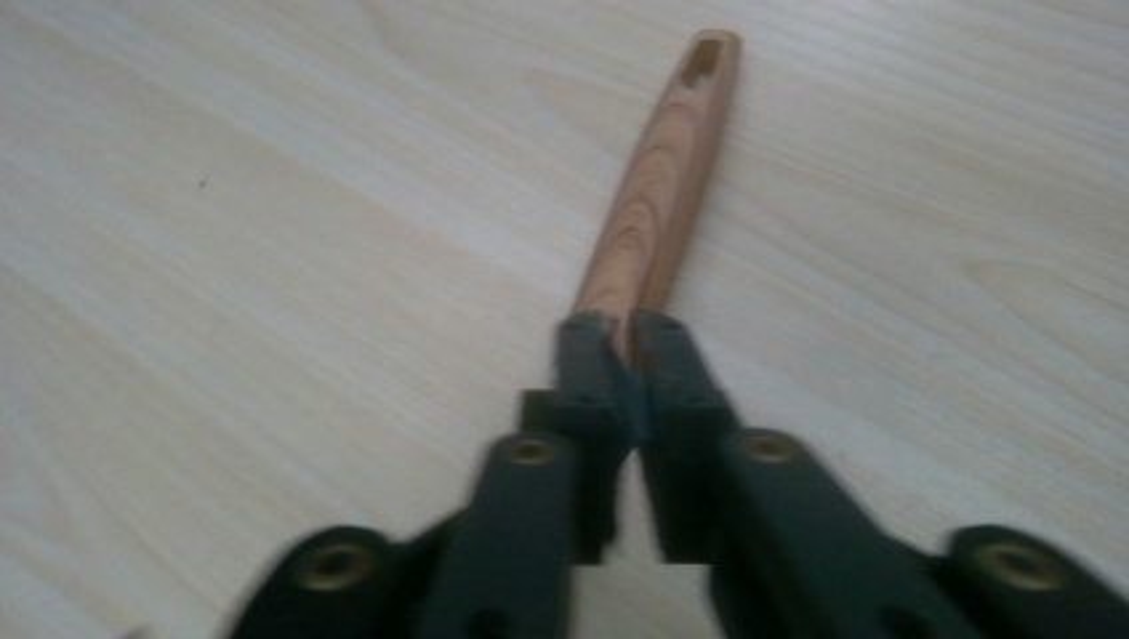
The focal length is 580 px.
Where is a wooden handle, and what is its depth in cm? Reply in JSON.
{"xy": [629, 278], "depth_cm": 13.7}
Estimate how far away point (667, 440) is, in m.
0.075
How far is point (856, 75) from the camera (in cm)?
17.5
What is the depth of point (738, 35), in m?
0.178
